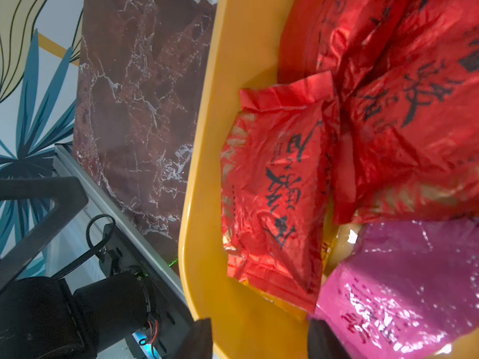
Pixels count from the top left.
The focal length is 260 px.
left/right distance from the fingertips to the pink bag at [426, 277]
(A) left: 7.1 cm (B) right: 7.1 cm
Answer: B
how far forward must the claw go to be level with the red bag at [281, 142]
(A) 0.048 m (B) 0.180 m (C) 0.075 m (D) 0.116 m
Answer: A
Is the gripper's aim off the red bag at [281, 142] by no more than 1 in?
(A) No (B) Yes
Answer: A
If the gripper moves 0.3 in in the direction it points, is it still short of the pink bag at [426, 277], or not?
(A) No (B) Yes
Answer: B
